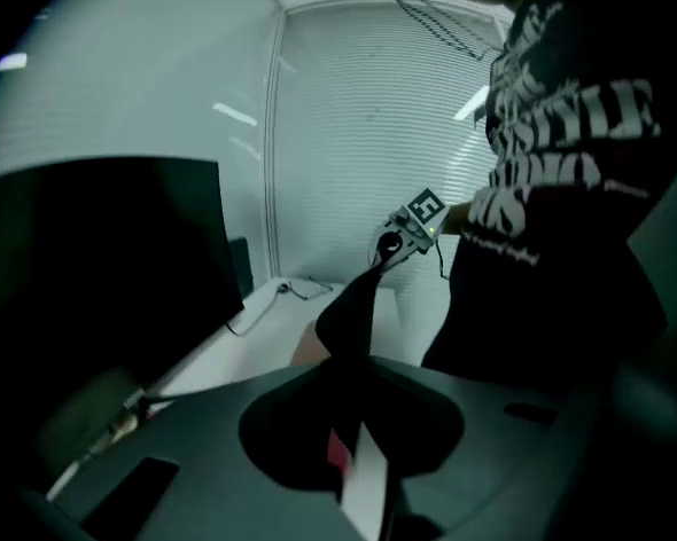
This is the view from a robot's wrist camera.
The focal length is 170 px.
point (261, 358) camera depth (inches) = 15.4
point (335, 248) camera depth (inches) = 31.9
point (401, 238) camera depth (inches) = 13.5
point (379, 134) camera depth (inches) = 23.8
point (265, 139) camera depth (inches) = 25.7
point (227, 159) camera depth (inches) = 19.6
